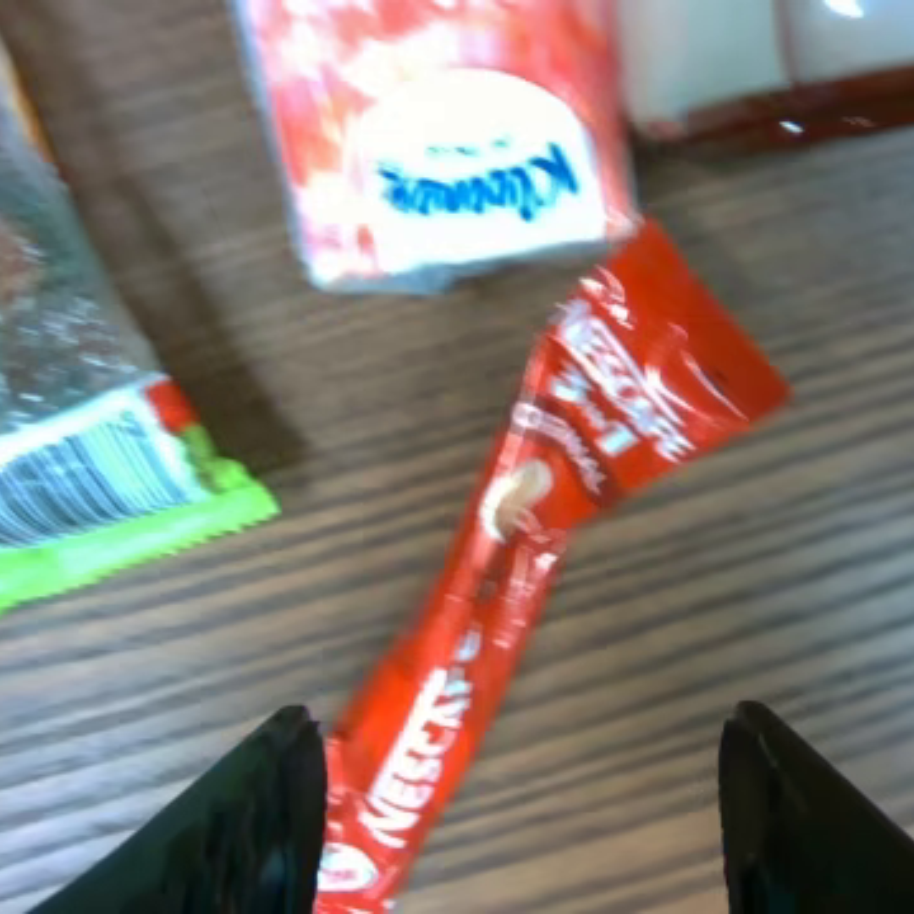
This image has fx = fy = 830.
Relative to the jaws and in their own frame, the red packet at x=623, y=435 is 0.017 m to the right, 0.013 m up and 0.061 m forward.
